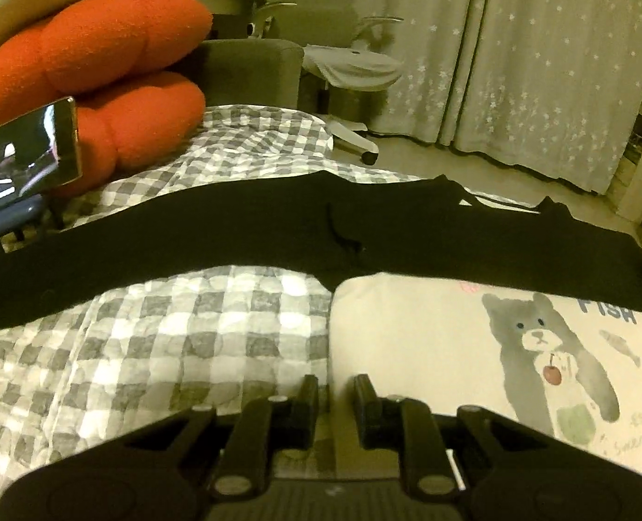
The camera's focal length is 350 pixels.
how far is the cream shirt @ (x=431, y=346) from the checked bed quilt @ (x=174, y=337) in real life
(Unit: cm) approximately 14.1 centimetres
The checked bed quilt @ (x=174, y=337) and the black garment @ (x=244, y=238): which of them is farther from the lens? the black garment
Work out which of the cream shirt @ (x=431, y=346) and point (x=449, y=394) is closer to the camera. point (x=449, y=394)
